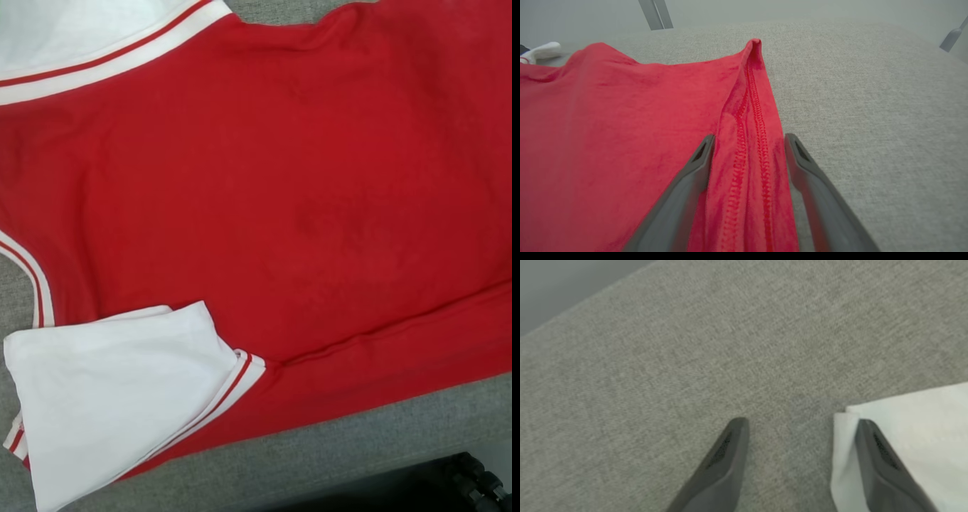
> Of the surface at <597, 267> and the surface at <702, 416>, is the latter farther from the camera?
No
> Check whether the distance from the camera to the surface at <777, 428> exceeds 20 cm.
No
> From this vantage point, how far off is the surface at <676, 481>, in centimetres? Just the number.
11.3
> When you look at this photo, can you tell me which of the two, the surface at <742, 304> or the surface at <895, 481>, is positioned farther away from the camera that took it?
surface at <742, 304>
